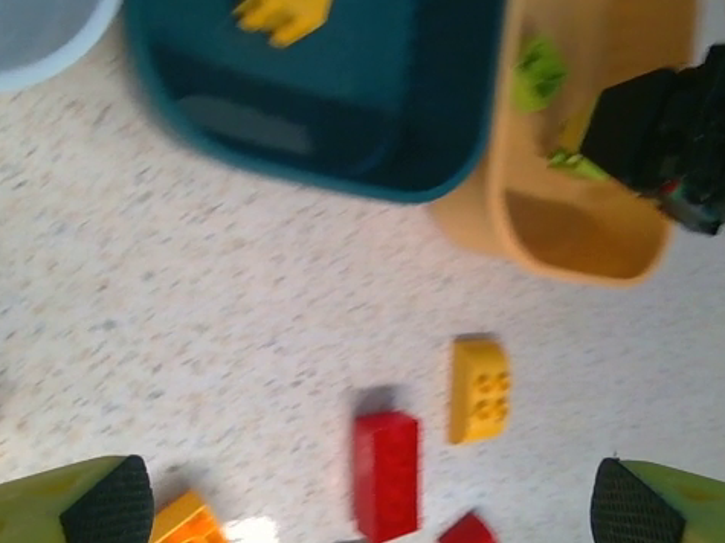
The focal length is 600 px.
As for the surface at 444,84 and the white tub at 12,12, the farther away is the surface at 444,84.
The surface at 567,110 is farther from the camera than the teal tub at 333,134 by 9.4 cm.
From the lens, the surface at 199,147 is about 20.6 cm away.
